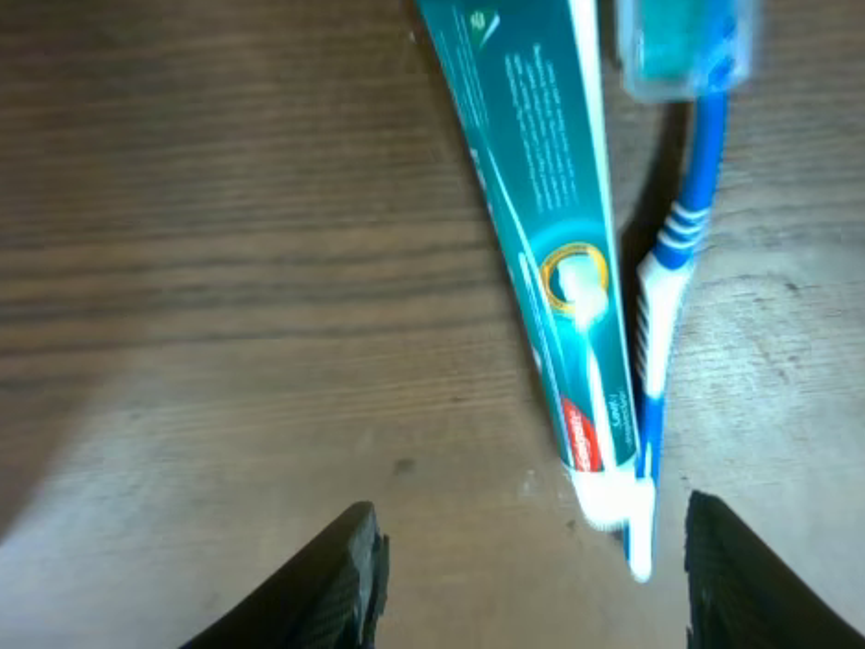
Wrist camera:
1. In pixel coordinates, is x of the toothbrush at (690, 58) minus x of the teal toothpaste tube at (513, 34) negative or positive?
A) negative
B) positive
B
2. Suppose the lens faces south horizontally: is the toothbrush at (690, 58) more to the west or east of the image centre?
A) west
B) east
A
